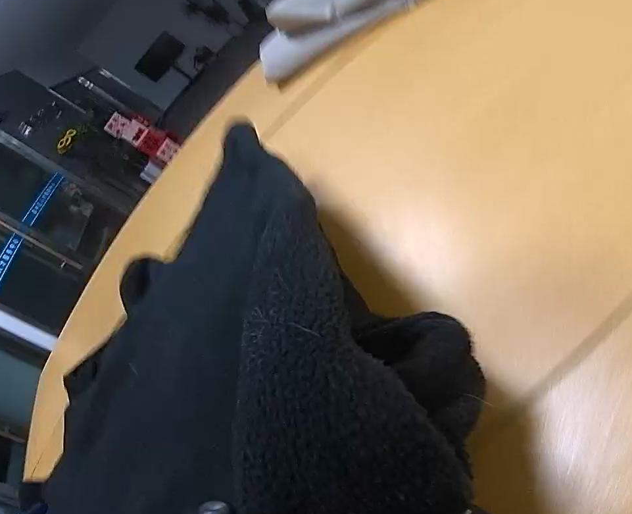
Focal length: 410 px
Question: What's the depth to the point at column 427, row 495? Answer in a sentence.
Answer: From the viewpoint of this photo, the point at column 427, row 495 is 7.1 cm away.

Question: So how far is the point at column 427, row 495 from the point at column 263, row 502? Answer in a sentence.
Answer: The estimated distance from the point at column 263, row 502 to the point at column 427, row 495 is 3.5 cm.

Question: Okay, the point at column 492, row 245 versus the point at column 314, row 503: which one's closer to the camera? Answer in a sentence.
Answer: Checking the point at column 492, row 245 against the point at column 314, row 503, the one with less depth is the point at column 314, row 503.

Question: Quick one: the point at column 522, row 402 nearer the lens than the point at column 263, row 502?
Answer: no

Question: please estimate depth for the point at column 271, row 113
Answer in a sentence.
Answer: The point at column 271, row 113 appears at a camera distance of 50.3 cm.

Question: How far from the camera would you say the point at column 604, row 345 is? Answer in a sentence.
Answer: The point at column 604, row 345 is at a depth of 11.6 cm.

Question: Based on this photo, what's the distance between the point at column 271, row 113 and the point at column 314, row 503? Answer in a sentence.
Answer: The 3D distance between the point at column 271, row 113 and the point at column 314, row 503 comes to 49.6 cm.

